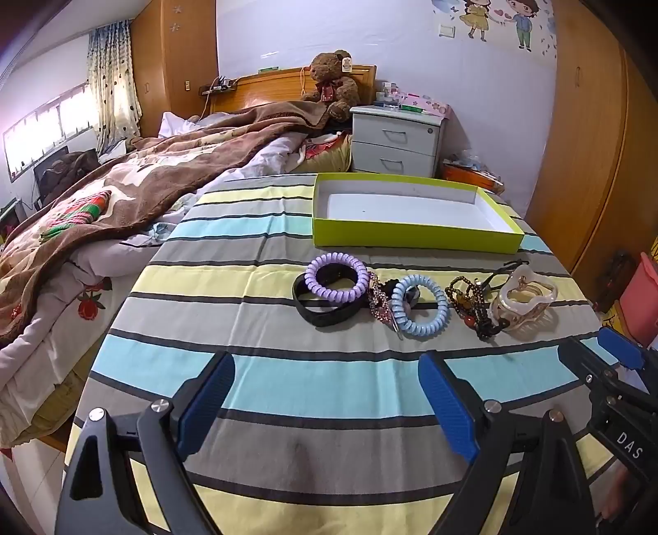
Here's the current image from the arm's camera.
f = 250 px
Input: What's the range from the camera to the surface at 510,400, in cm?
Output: 14.3 centimeters.
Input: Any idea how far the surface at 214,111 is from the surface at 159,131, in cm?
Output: 54.2 centimeters.
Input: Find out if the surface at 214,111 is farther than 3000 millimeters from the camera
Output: No.
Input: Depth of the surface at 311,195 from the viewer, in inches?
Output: 14.8 inches.
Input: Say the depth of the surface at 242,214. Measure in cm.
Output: 33.9 centimeters.
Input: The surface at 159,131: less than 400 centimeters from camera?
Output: Yes.
